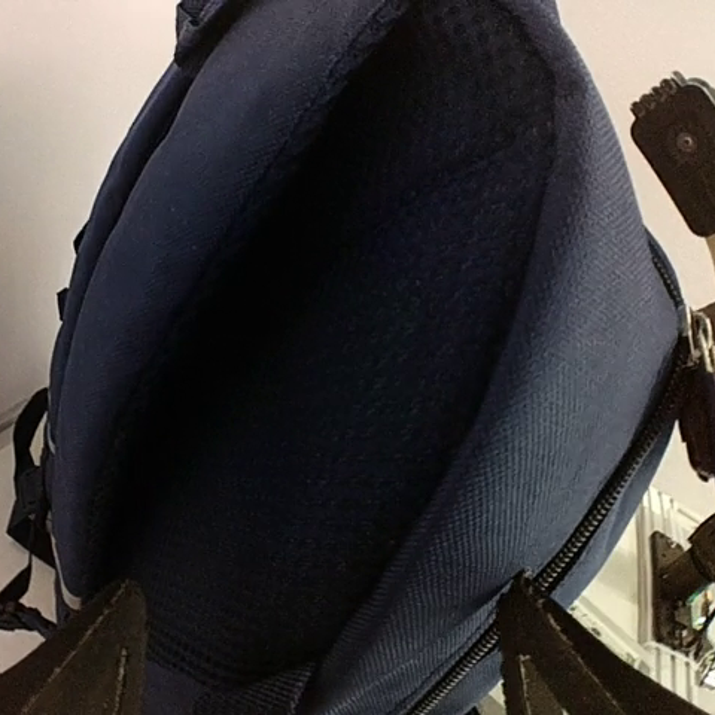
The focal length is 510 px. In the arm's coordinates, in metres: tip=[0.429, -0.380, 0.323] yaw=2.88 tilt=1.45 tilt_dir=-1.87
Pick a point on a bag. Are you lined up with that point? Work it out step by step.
Bag: at (373, 462)
Spot straight below the gripper: (330, 604)
Gap right in the picture ≈ -0.005 m, after correcting for the viewing angle (in raw pixels, the point is right of the landing spot)
Gap up in the picture ≈ 0.009 m
Picture right, in the arm's axes = (cos(yaw), sin(yaw)) = (cos(2.88), sin(2.88)) = (-0.966, 0.259)
Picture up, in the arm's axes = (-sin(yaw), cos(yaw)) = (-0.259, -0.966)
Move = gap right × picture right + gap up × picture up = -0.005 × (-0.966, 0.259) + 0.009 × (-0.259, -0.966) = (0.002, -0.010) m
Goal = tip + move = (0.429, -0.380) + (0.002, -0.010) = (0.431, -0.390) m
Length of the move = √(0.002² + (-0.010)²) = 0.010 m
Lined up (within 0.02 m)? 0.010 < 0.02, so yes
